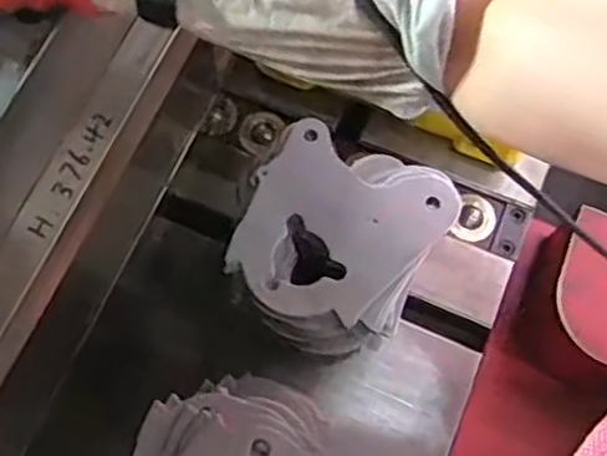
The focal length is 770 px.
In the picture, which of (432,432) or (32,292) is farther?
(432,432)

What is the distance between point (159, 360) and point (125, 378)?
3.2 centimetres

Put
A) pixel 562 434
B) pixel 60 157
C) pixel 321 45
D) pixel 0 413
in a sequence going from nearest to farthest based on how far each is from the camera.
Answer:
1. pixel 321 45
2. pixel 60 157
3. pixel 0 413
4. pixel 562 434

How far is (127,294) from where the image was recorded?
65.1cm

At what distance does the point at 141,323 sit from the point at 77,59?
0.241 meters

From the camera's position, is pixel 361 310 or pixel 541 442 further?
pixel 541 442

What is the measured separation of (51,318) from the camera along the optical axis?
0.625 m

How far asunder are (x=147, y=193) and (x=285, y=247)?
187 millimetres

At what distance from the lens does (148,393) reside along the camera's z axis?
25.17 inches

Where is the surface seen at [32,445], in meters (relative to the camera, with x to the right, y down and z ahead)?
(-0.214, 0.172, 0.601)

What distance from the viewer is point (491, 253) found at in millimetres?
682

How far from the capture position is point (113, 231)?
0.652m

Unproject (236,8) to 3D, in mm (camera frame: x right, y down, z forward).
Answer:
(-34, -111, 386)

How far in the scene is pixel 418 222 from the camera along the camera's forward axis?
21.36 inches

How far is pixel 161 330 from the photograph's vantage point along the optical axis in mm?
653

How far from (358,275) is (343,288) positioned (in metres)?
0.014

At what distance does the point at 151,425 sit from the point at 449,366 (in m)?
0.271

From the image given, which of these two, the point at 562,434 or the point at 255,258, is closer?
the point at 255,258

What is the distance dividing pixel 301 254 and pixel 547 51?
0.768 feet

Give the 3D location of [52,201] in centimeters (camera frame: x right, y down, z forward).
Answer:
(-15.7, -1.7, 47.7)

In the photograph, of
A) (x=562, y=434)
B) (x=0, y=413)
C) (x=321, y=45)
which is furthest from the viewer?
(x=562, y=434)

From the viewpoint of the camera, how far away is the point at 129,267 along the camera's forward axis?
0.655 metres

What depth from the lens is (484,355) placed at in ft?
2.146
